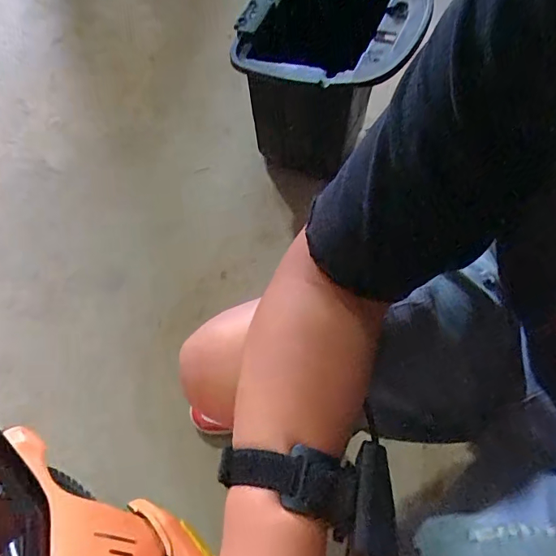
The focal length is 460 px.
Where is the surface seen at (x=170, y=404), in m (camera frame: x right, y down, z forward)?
(-0.219, 0.258, 0.941)

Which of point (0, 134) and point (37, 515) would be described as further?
point (0, 134)

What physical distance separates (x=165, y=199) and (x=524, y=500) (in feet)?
3.943

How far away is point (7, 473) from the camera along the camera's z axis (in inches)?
11.59

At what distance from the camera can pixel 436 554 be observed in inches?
14.07

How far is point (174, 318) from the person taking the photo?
94.6cm

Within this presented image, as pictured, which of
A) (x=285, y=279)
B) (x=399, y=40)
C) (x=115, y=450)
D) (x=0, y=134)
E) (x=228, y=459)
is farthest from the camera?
(x=0, y=134)

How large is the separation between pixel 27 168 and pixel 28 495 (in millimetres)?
943

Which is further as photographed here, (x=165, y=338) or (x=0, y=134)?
(x=0, y=134)

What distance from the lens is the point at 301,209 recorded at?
998 mm

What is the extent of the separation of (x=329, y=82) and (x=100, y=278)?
0.638 m

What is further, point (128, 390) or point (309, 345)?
point (128, 390)

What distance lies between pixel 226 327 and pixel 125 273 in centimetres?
70.2

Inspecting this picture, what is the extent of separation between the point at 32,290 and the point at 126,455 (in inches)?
16.27

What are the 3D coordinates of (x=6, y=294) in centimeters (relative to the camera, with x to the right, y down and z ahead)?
(-58.0, 3.5, 97.2)

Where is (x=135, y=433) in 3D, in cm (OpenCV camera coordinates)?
(-28.0, 30.6, 90.4)

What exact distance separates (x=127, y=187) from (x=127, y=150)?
141 mm

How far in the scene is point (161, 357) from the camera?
0.930 metres

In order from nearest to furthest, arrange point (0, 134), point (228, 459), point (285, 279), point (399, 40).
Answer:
point (228, 459) < point (285, 279) < point (399, 40) < point (0, 134)

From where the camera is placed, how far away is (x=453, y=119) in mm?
273

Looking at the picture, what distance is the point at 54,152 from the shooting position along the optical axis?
1.023 metres

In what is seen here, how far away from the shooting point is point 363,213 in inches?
11.63

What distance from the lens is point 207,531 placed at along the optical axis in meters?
0.895
